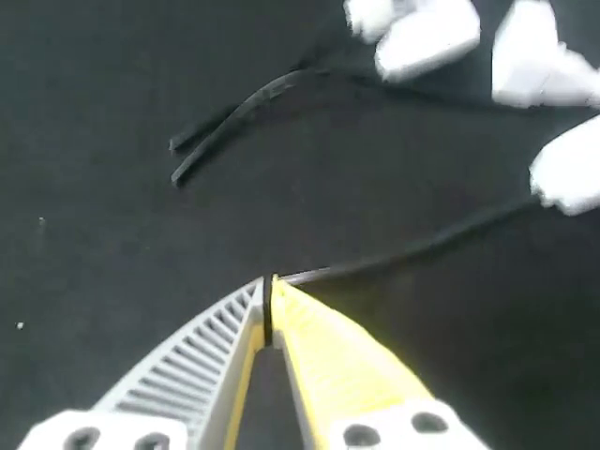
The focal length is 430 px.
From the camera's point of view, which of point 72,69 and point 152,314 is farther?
point 72,69

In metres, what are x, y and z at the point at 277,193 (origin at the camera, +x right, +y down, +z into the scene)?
(-0.006, -0.013, 0.208)

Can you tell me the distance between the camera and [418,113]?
0.230m

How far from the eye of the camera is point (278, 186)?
0.211 m

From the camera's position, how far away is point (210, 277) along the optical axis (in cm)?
18.9

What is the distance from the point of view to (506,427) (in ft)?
0.517

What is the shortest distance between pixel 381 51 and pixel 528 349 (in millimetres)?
160

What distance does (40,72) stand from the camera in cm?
25.4

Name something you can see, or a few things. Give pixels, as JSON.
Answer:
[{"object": "thin black cable", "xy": [422, 247]}]

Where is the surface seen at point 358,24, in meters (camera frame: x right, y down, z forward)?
(0.040, -0.113, 0.248)

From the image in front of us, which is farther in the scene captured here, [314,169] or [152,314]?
[314,169]

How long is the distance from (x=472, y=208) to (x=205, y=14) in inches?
7.93

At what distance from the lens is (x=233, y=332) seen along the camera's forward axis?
106mm

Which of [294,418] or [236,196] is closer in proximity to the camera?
[294,418]

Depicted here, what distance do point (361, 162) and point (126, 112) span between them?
0.132 meters

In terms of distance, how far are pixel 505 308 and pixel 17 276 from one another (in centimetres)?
21.3

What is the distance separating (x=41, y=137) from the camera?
0.230 m

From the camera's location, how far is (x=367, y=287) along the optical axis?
0.184m
